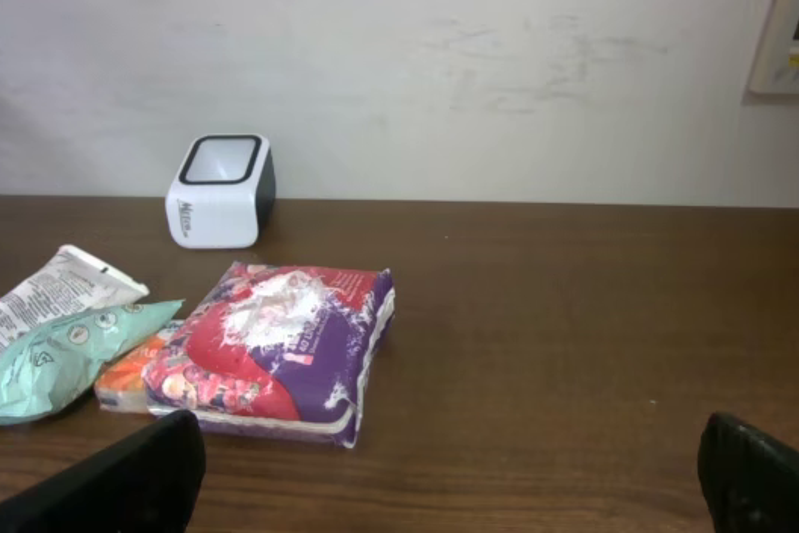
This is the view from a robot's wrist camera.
<question>From the camera's view, to reach the red-and-purple pack, which way must the mint pouch travel horizontally?
(a) right
(b) left</question>
<answer>a</answer>
<question>Would the fingertips stop short of being level with the red-and-purple pack if the gripper moved 9 cm the way it points?
(a) Yes
(b) No</question>
<answer>a</answer>
